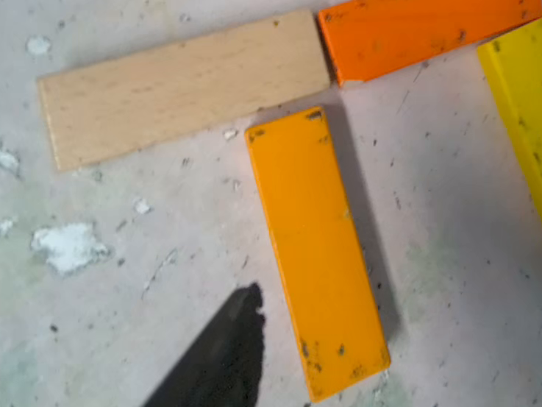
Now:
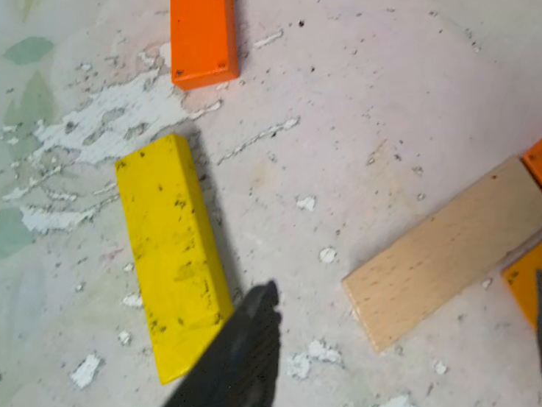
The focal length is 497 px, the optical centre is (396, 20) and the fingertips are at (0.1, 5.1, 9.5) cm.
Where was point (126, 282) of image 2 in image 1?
out of view
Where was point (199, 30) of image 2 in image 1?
out of view
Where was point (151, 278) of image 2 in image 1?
out of view
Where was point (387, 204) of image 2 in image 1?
[138, 12]
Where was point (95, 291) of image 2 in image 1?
out of view
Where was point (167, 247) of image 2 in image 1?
out of view
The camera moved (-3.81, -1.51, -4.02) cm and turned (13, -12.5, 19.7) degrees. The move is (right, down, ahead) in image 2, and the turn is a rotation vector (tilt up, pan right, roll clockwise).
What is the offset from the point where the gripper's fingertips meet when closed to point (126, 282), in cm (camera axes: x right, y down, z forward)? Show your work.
Match in image 1: out of view, so can't triangulate
Estimated depth ≈ 22.4 cm
Right of the camera ≈ -12.2 cm
Down from the camera ≈ 11.0 cm
From the fingertips = (right, down, depth) - fingertips = (-12.2, 11.0, 22.4) - (0.1, 5.1, 9.5) = (-12.3, 5.9, 12.9) cm
Between the fingers? no
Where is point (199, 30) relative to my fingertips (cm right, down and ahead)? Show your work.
Match in image 1: out of view, so can't triangulate
Estimated depth ≈ 25.6 cm
Right of the camera = (x - centre x) * depth / focal length = (199 - 396) * 25.6 / 497 = -10.1 cm
Down from the camera = (y - centre y) * depth / focal length = (30 - 20) * 25.6 / 497 = 0.5 cm
From the fingertips = (right, down, depth) - fingertips = (-10.1, 0.5, 25.6) - (0.1, 5.1, 9.5) = (-10.2, -4.6, 16.1) cm
Between the fingers? no
